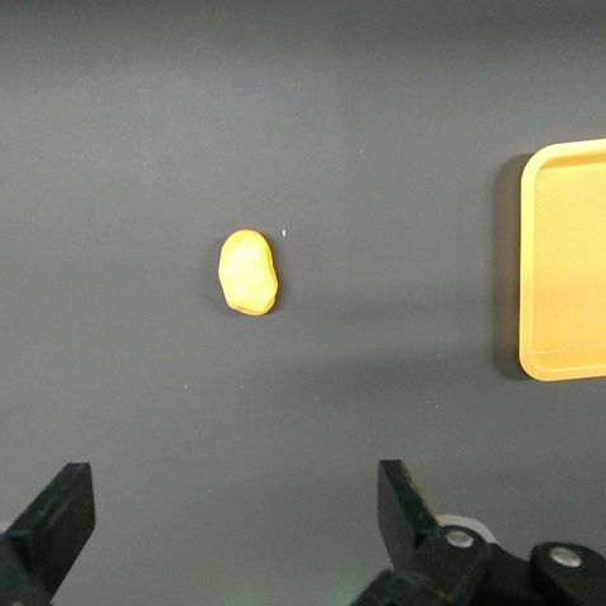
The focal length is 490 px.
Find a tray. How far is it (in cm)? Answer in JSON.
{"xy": [594, 259], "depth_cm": 55.7}
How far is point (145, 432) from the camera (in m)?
0.61
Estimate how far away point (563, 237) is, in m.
0.55
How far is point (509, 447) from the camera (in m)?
0.61
